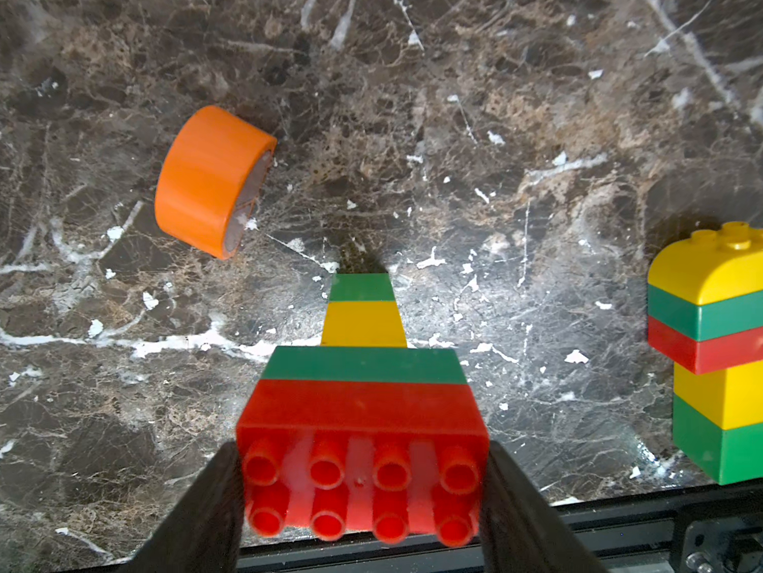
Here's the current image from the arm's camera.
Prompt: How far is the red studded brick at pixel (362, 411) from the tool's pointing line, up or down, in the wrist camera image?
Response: 1.6 cm up

